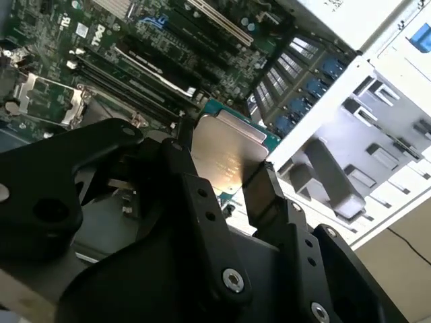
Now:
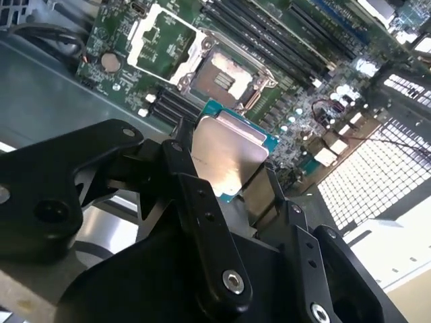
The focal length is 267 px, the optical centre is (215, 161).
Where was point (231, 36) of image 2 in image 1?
[104, 89]
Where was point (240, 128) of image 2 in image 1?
moved
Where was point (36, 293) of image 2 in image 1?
on the gripper
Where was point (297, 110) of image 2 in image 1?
hidden
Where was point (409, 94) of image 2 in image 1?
hidden
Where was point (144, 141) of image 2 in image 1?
on the gripper
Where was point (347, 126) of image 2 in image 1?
hidden
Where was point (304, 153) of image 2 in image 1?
hidden
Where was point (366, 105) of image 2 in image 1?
hidden
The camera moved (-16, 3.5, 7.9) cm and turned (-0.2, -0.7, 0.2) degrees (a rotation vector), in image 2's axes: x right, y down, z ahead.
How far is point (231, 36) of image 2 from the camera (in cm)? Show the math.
In image 1: (104, 89)
Lens distortion: small
Corrected for the turn = (104, 89) rotated by (0.2, 0.7, -0.2) degrees = (107, 89)
Disparity in x = 107 - 231 = -124 px
Pixels from centre = 107 - 215 = -108 px
Depth = (focal length * move right - pixels from centre * move ahead) / disparity = (267 * (-16) - (-108) * 7.9) / (-124) = (-4272 - (-853.2)) / (-124) = -3418.8 / (-124) = 27.6 cm
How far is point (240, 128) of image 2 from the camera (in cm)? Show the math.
In image 1: it moved, so can't triangulate
Depth by eye ~ 13.8 cm
